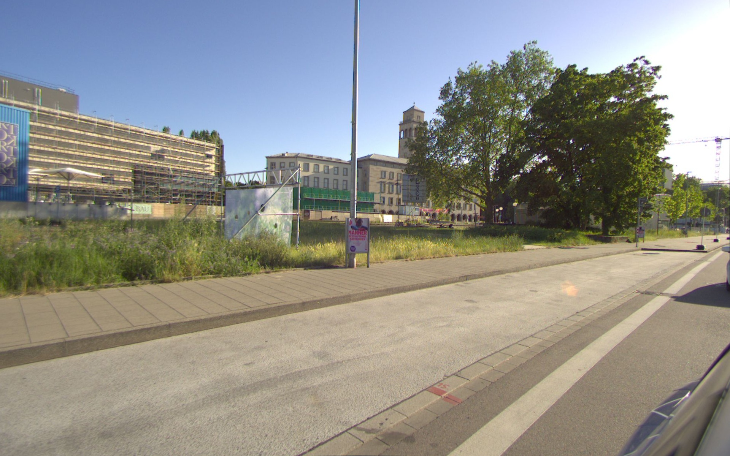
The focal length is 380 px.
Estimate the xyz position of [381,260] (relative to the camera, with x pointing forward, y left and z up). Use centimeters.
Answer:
(1087, -62, -103)

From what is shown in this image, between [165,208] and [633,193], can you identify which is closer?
[633,193]

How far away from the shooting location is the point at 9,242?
7501mm

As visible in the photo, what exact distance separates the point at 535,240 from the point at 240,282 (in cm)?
2095

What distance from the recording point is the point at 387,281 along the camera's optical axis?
775cm

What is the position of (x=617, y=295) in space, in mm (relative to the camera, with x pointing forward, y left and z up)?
(8299, -5651, -1517)

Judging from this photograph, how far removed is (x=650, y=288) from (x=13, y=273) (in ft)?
43.2

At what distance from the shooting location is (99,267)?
6.45 metres

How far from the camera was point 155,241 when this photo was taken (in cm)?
775

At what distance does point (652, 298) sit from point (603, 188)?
3089 cm

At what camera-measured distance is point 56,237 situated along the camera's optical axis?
21.6ft

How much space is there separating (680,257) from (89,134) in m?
91.2

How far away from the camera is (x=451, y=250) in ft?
44.8

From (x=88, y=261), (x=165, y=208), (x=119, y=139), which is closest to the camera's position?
(x=88, y=261)

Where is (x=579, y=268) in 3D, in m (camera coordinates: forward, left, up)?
(12.61, -7.32, -1.44)

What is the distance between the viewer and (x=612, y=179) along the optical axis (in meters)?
28.6

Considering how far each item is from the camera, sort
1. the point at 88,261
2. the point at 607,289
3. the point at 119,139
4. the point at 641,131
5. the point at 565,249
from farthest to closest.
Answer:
1. the point at 119,139
2. the point at 641,131
3. the point at 565,249
4. the point at 607,289
5. the point at 88,261

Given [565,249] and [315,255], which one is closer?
[315,255]

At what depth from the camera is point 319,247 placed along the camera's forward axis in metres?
12.6

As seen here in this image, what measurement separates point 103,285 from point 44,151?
8328 cm

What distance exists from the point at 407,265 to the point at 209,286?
5.34m

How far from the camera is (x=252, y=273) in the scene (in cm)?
789

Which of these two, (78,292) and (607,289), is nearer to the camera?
(78,292)
